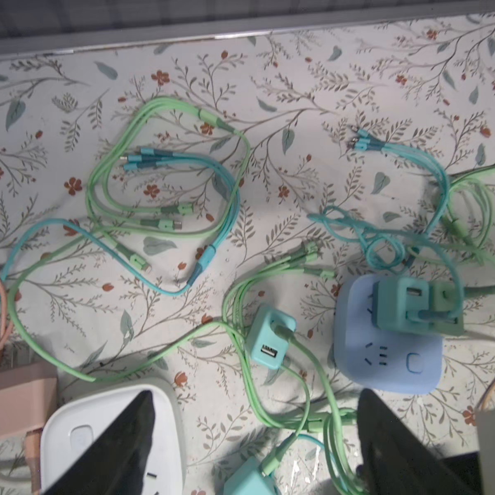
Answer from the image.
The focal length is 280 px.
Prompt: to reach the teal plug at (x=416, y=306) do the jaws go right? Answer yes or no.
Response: Yes

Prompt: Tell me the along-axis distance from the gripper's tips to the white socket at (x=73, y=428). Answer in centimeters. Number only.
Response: 7.1

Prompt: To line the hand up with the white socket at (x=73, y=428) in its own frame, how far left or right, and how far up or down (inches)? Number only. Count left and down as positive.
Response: [5.3, 4.8]

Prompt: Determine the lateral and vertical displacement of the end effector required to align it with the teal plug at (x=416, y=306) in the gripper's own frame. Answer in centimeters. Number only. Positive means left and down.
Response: [-12.8, 4.8]

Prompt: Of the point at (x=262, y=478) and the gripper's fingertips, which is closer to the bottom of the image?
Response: The point at (x=262, y=478)

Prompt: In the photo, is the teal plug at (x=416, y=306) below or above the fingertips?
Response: Above

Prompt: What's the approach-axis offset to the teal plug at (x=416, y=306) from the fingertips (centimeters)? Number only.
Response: 11.2

